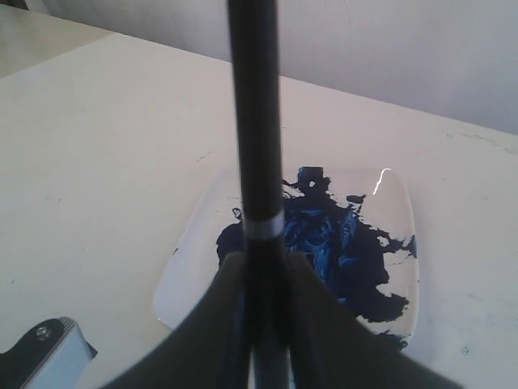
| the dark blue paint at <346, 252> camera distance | 41 cm |
